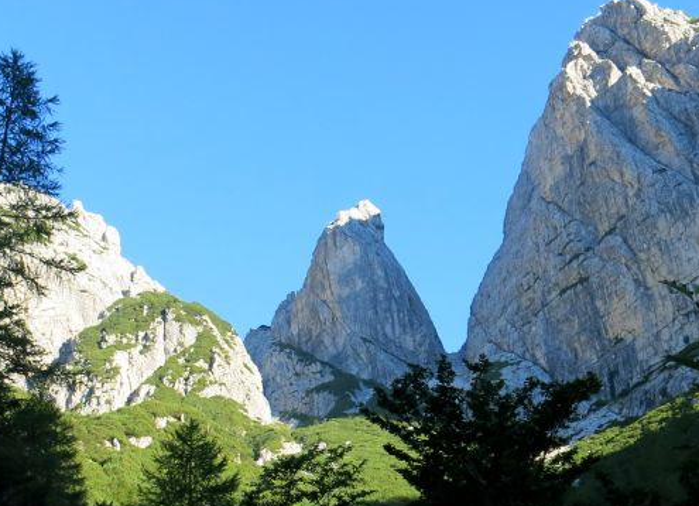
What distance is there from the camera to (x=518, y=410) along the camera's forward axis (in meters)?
18.9

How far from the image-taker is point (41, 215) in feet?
72.6

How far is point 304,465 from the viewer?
2784 centimetres

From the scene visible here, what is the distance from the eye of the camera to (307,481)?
27.0 metres

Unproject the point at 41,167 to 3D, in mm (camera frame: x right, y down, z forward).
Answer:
(-8303, -2272, 22325)

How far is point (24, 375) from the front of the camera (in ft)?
66.9

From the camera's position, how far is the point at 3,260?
2156 centimetres

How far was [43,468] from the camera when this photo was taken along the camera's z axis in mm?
29457

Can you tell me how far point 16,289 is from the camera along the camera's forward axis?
21481 mm

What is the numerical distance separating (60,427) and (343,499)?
60.2 ft

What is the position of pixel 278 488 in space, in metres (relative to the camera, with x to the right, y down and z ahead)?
(-2.52, 8.34, 28.60)

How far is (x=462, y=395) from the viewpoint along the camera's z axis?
17.9 m

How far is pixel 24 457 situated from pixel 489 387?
16.2 metres

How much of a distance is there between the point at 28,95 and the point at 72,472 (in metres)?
20.8

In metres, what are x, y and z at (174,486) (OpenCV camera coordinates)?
(-8.23, 10.97, 37.82)
